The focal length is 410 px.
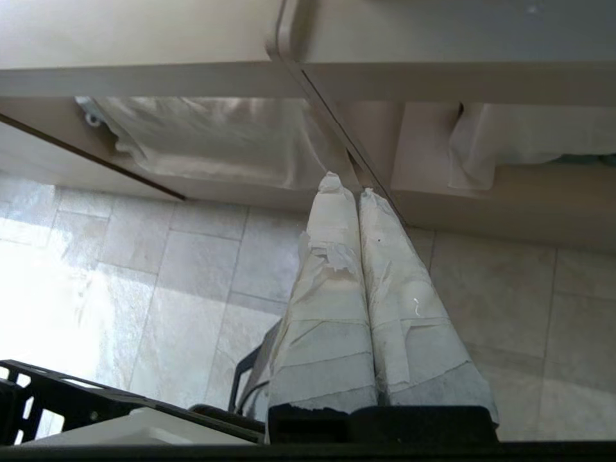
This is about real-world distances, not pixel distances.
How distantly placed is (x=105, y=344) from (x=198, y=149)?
1010mm

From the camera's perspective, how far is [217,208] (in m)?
1.53

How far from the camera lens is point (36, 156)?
128.9 cm

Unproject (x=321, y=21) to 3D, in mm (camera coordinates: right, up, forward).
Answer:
(15, 226, 449)

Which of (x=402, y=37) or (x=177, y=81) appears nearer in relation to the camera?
(x=402, y=37)

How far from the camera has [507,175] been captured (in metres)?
0.81

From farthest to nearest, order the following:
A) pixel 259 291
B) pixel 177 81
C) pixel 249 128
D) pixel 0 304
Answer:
1. pixel 0 304
2. pixel 259 291
3. pixel 249 128
4. pixel 177 81

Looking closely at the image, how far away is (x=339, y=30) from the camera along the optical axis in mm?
438

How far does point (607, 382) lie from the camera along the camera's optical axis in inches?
40.26

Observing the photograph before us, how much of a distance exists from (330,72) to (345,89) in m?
0.05

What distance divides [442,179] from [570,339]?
0.60 metres

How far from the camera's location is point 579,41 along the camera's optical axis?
345 mm

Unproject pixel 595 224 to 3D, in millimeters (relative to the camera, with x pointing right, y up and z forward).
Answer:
(582, 13, 824)

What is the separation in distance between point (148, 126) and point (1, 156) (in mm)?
685

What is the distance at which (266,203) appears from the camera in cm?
135.0

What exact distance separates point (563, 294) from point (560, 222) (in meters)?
0.33

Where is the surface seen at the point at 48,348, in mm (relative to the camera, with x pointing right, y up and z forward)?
(-1087, -490, 1766)

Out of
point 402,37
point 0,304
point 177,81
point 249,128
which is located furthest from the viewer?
point 0,304

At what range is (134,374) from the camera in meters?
1.57

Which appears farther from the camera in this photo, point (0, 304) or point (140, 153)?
point (0, 304)

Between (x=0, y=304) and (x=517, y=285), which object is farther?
(x=0, y=304)

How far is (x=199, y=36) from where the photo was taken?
0.51 m

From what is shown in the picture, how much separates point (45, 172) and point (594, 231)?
1743mm
